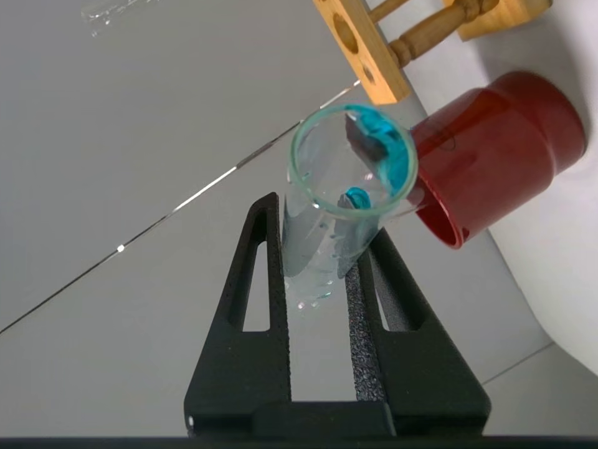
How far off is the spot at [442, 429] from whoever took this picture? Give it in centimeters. About 7 centimeters from the camera.
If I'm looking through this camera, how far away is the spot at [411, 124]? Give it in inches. Its depth is about 17 inches.
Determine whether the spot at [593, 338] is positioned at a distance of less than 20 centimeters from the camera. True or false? False.
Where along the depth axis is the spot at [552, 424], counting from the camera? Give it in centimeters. That's 59 centimeters.
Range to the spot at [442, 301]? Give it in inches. Its depth is about 20 inches.
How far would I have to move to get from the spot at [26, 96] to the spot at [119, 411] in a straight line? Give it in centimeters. My estimate is 38 centimeters.
